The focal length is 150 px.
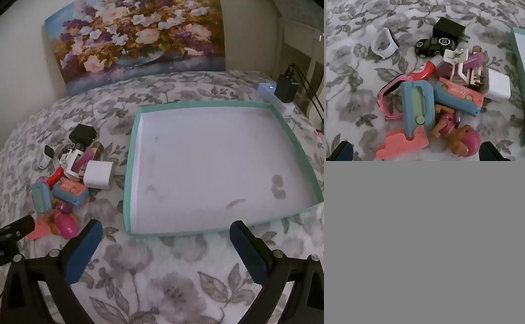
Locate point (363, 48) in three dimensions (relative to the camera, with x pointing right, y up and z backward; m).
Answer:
(-0.124, 0.069, -0.279)

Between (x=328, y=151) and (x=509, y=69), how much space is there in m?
0.339

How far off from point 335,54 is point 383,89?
175 mm

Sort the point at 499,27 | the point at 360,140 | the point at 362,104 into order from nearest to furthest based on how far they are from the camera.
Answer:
the point at 360,140 < the point at 362,104 < the point at 499,27

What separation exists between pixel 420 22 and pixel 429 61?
0.401ft

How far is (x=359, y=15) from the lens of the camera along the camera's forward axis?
1.136 feet

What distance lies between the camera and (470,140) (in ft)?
0.508

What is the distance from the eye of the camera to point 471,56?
0.219m

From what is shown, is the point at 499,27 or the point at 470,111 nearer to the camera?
the point at 470,111

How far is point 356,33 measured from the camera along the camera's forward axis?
295 millimetres

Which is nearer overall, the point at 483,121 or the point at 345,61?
the point at 483,121

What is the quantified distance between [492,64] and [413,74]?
14.1 centimetres

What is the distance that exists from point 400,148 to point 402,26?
243mm

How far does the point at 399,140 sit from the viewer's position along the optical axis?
167 mm

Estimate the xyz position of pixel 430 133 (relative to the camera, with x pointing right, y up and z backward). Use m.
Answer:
(0.007, -0.062, -0.166)

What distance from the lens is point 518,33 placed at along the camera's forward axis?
10.17 inches

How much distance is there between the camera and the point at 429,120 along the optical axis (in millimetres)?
175

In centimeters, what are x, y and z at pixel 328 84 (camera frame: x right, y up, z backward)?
(-18.4, -0.2, -24.2)

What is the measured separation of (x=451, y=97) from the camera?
0.621ft

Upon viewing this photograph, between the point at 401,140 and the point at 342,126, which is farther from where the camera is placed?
the point at 342,126

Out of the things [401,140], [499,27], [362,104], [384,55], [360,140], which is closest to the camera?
[401,140]

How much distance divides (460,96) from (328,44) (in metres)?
0.317

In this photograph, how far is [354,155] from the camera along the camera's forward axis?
177mm
